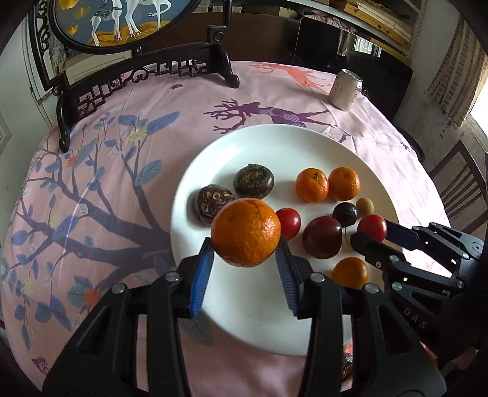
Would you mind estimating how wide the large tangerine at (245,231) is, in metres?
Around 0.042 metres across.
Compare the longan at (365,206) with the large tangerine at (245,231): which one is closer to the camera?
The closer one is the large tangerine.
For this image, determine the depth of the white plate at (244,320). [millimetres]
122 millimetres, roughly.
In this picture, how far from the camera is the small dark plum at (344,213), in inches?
The depth is 7.0 inches.
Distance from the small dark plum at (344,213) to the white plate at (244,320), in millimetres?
They're about 143 millimetres apart.
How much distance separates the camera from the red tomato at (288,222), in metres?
About 0.161 metres.
